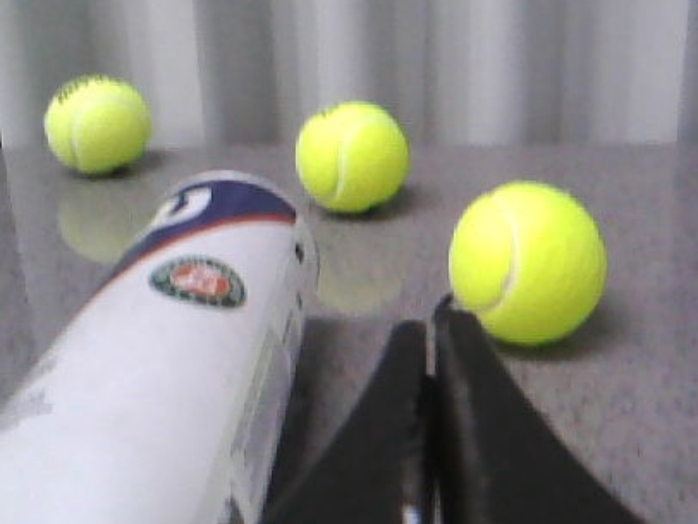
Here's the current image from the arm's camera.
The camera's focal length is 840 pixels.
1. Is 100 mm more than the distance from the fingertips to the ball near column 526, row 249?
No.
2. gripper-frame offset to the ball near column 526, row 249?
Right 39 mm; down 82 mm; forward 196 mm.
